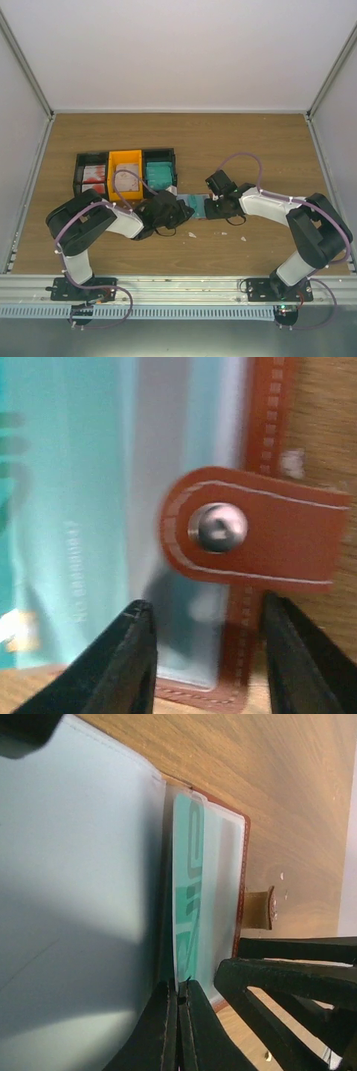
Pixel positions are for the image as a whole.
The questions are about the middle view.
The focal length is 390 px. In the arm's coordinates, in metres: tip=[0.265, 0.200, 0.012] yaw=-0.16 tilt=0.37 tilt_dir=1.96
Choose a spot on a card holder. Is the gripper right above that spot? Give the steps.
Card holder: at (272, 379)
Going straight down, the gripper lands at: (211, 620)
Offset right in the picture: about 0.015 m
Offset up in the picture: about 0.058 m
Picture right, in the arm's axes = (cos(yaw), sin(yaw)) = (cos(-0.16), sin(-0.16)) = (0.987, -0.159)
Picture up, in the arm's axes = (-sin(yaw), cos(yaw)) = (0.159, 0.987)
Move = offset right * picture right + offset up * picture up = 0.015 * (0.987, -0.159) + 0.058 * (0.159, 0.987) = (0.024, 0.055) m
Target = tip + move = (0.265, 0.200) + (0.024, 0.055) = (0.289, 0.255) m
Length of the move = sqrt(0.024^2 + 0.055^2) = 0.060 m
Lined up (within 0.02 m)? 0.060 >= 0.02, so no
